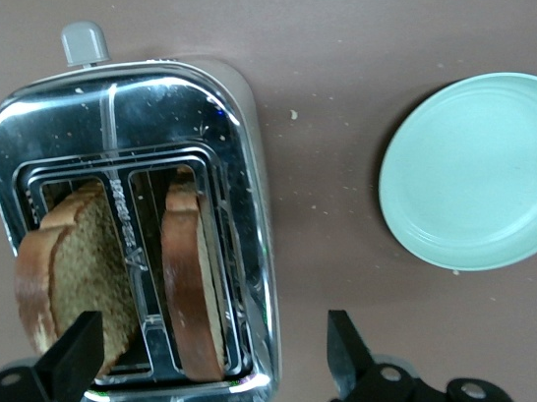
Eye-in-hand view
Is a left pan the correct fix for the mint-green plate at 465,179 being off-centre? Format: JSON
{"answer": "no"}
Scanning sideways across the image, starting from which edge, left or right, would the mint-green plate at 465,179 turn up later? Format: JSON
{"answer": "left"}
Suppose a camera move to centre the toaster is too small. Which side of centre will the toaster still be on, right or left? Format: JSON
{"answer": "left"}
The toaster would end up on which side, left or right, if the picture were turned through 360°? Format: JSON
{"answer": "left"}
